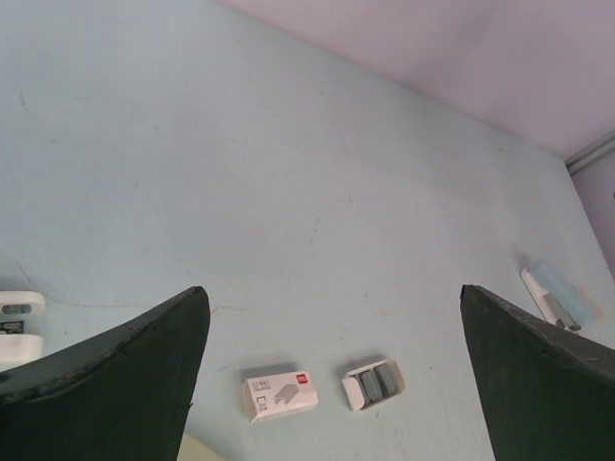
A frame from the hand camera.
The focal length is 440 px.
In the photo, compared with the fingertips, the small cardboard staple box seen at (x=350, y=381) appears lower.
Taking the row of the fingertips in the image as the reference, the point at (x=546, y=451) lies below it.
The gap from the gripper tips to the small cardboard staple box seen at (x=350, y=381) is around 10.2 in.
